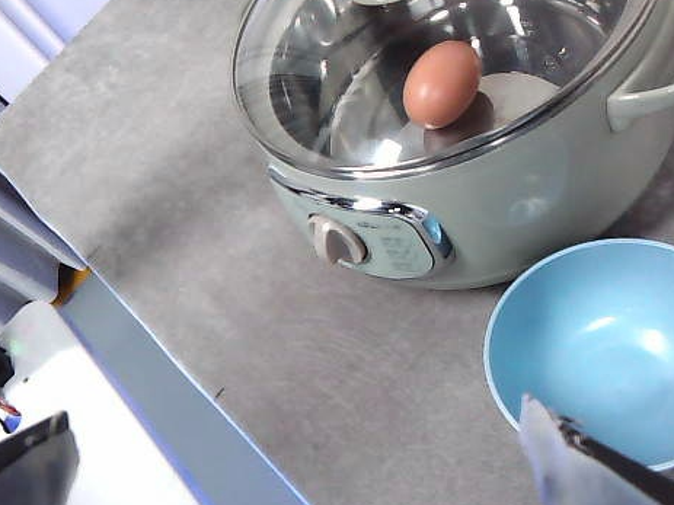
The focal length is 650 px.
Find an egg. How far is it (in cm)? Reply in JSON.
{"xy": [441, 85], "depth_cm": 39.6}
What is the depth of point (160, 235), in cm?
57.5
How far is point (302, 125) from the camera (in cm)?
41.5
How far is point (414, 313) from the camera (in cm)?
43.0
